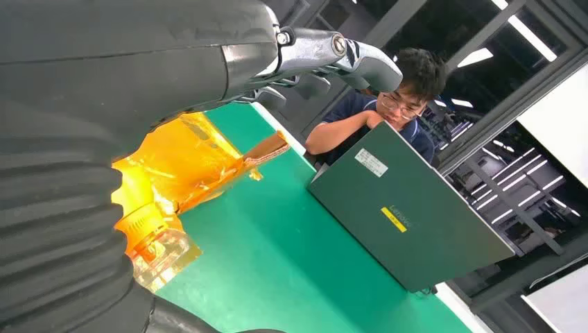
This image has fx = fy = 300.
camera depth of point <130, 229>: 25.2cm
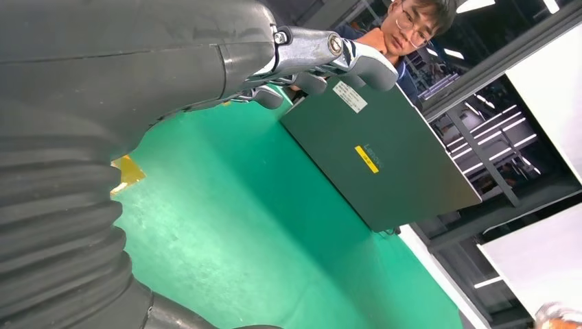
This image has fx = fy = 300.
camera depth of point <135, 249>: 25.4cm
